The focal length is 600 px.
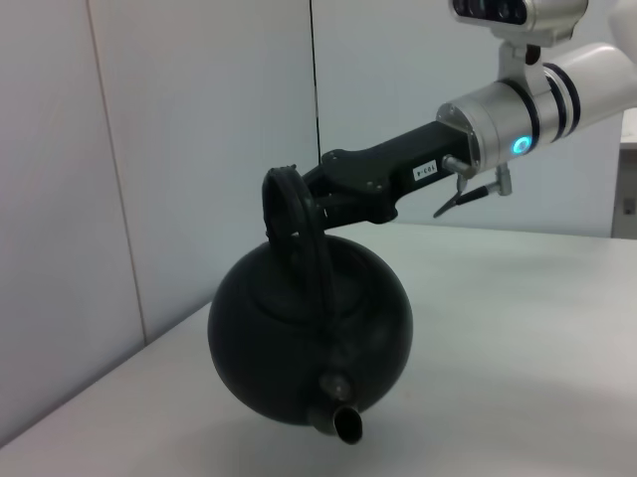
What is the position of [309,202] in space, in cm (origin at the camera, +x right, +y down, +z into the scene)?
(-0.1, -2.2, 33.8)

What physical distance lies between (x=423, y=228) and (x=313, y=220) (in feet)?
1.827

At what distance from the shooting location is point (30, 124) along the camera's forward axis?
45.8 centimetres

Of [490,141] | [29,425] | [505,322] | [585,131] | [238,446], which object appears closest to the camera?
[490,141]

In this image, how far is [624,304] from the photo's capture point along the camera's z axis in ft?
1.968

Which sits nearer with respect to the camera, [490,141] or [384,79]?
[490,141]

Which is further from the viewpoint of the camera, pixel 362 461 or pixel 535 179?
pixel 535 179

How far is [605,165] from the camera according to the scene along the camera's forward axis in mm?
754

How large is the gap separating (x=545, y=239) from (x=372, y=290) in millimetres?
499

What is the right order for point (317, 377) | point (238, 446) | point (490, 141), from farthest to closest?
point (238, 446)
point (490, 141)
point (317, 377)

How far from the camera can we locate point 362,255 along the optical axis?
0.378 meters

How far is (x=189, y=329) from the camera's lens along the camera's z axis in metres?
0.618

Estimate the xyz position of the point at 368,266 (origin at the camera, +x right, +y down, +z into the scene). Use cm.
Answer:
(3.5, 1.6, 37.2)

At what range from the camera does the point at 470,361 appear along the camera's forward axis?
522 millimetres

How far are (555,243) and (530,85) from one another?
1.398 ft

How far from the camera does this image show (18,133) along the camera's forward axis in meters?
0.450

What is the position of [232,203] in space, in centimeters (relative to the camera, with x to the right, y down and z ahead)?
(-9.3, -4.4, 71.0)

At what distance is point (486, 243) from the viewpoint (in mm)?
788

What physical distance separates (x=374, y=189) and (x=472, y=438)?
0.191m

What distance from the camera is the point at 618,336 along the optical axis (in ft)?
1.786

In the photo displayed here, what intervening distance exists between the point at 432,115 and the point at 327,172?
0.465 metres

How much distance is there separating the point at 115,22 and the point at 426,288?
0.407m

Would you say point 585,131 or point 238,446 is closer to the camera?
point 238,446
